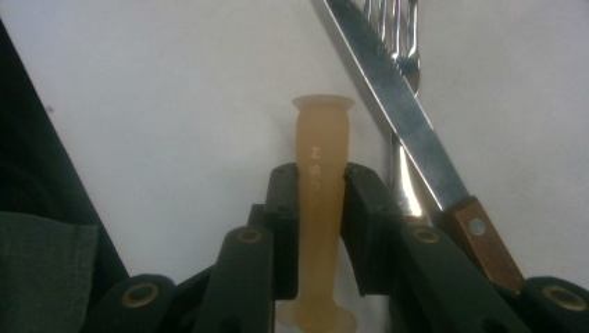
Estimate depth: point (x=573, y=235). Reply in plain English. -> 0.115 m from the camera.
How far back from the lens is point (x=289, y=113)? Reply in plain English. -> Estimated at 0.126 m.
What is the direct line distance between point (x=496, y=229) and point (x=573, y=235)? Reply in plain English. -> Around 0.028 m, point to point.
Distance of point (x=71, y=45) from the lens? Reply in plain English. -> I'd say 0.135 m.
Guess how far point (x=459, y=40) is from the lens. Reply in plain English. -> 0.127 m, roughly.
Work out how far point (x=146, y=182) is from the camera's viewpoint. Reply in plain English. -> Close to 0.124 m.
